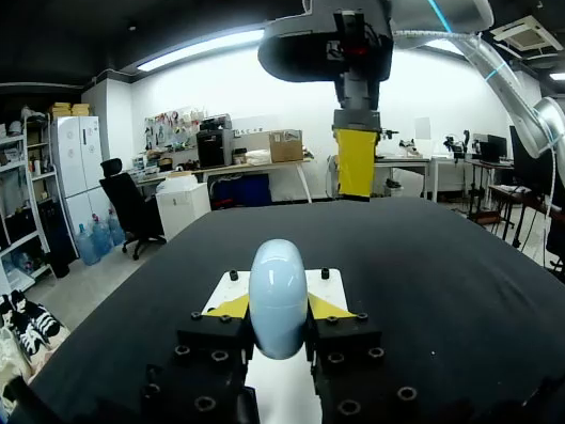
The segment joining the case @ (278, 299) and the spot at (311, 234) has a length of 1.2 feet.
Comparing how far the spot at (311, 234) and the case @ (278, 299) are from the camera, the farther is the spot at (311, 234).
Relative to the camera, the spot at (242, 124) sits at a depth of 9.6 feet.
Depth-wise, of the spot at (128, 355) and the spot at (181, 161), the nearer is the spot at (128, 355).
